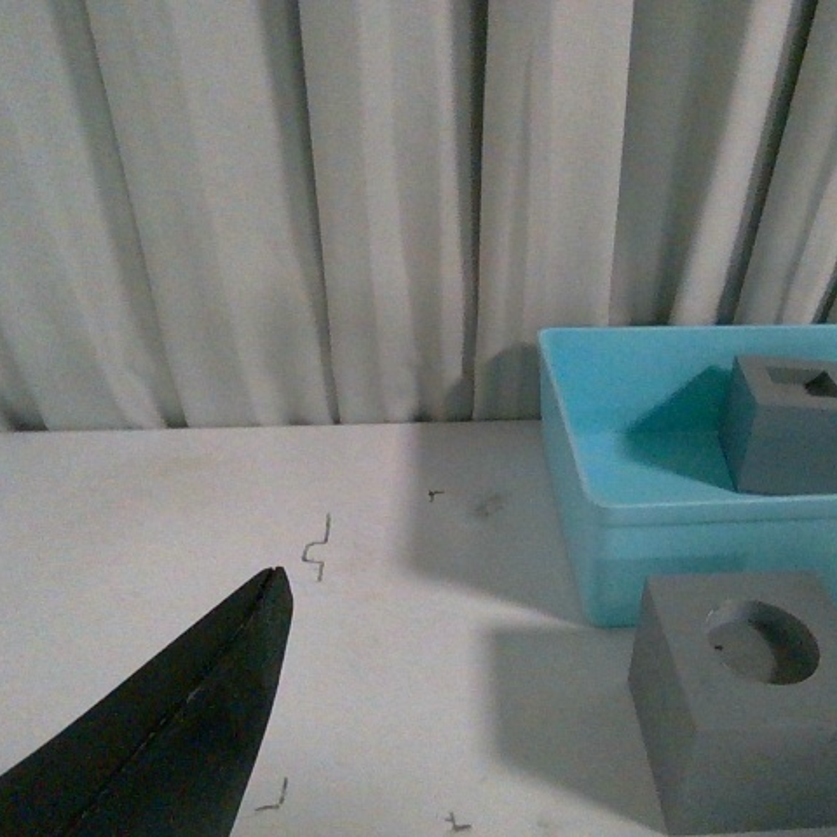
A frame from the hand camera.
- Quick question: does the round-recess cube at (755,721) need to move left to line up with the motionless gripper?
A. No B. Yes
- B
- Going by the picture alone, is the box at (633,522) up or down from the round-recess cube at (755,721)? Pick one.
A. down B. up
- B
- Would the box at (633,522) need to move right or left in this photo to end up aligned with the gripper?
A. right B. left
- B
